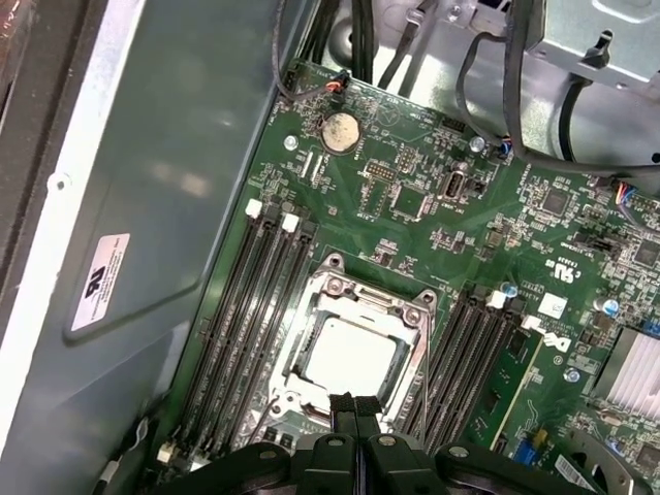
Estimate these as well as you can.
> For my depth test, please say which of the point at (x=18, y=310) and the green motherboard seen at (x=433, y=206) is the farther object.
green motherboard seen at (x=433, y=206)
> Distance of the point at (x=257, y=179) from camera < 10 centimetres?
no
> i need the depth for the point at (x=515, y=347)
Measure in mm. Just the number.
213
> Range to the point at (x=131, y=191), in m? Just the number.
0.120
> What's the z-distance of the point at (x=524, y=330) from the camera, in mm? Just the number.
212
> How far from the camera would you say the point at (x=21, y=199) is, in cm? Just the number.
8.0
